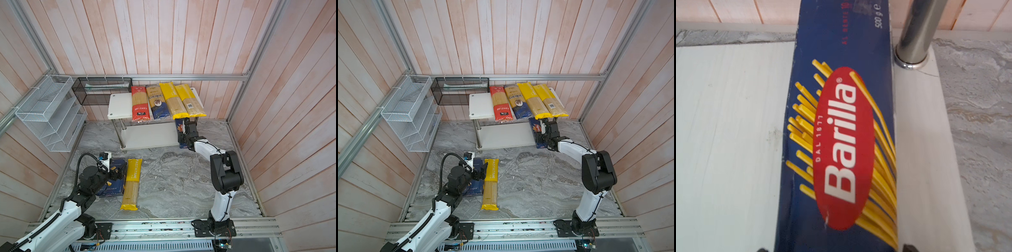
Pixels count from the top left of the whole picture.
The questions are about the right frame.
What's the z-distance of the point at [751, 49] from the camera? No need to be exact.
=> ~20 cm
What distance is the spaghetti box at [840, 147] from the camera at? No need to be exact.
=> ~11 cm
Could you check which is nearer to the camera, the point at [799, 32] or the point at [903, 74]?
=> the point at [799, 32]
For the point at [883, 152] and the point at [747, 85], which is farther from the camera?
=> the point at [747, 85]
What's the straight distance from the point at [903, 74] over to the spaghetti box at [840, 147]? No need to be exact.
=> ~10 cm
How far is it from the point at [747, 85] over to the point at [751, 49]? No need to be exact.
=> ~4 cm
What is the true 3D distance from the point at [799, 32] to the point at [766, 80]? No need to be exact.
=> ~5 cm
